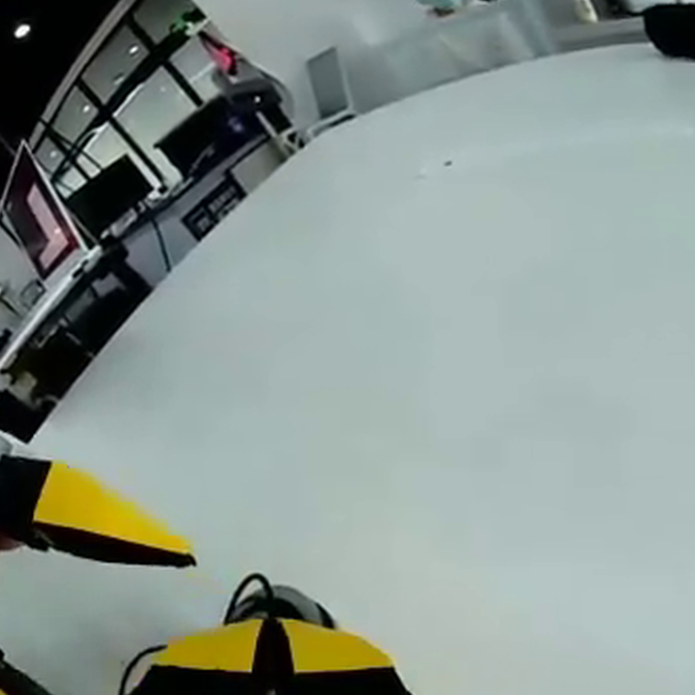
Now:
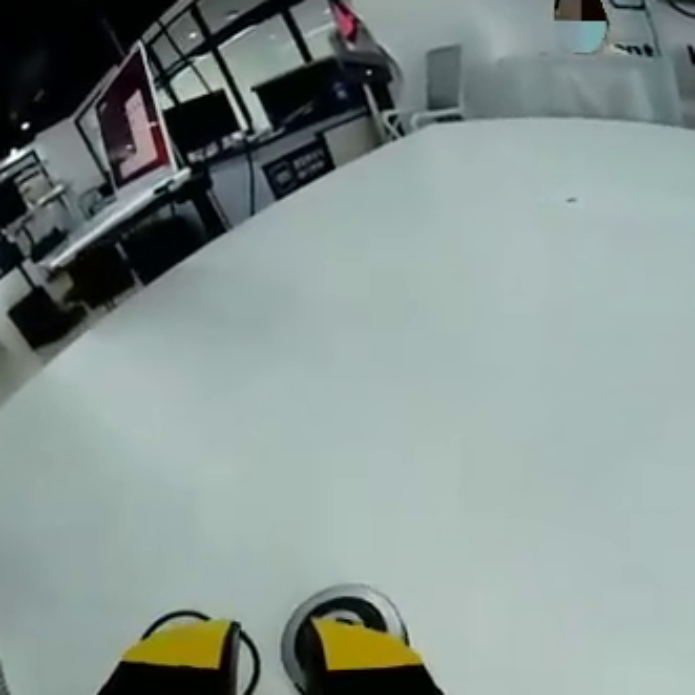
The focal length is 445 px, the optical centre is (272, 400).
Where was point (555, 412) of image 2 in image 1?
[452, 371]
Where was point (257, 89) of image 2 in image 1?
[159, 145]
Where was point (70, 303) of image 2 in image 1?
[37, 399]
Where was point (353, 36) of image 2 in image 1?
[234, 69]
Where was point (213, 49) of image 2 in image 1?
[108, 118]
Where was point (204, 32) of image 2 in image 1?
[96, 103]
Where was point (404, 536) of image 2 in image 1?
[325, 531]
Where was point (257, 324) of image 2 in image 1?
[181, 374]
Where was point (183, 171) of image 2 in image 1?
[94, 249]
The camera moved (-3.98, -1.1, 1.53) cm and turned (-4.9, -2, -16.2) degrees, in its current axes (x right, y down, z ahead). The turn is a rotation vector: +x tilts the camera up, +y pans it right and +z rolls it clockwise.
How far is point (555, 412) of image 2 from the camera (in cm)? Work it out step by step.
Same point in image 1: (452, 371)
Lens distortion: too large to triangulate
Estimated depth ≈ 18.4 cm
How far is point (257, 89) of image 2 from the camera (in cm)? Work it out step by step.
Same point in image 1: (159, 145)
Lens distortion: too large to triangulate
Estimated depth ≈ 263.9 cm
